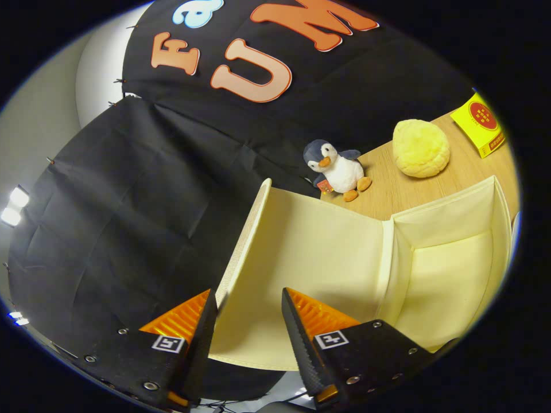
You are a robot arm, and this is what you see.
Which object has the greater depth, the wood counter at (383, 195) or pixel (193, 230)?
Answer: Pixel (193, 230)
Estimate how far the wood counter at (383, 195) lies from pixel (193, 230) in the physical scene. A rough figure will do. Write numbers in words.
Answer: Twenty-eight inches
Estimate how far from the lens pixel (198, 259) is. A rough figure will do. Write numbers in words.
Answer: Twenty-eight inches
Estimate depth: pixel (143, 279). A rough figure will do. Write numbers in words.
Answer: Twenty-two inches
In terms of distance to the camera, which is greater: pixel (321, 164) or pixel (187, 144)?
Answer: Pixel (187, 144)
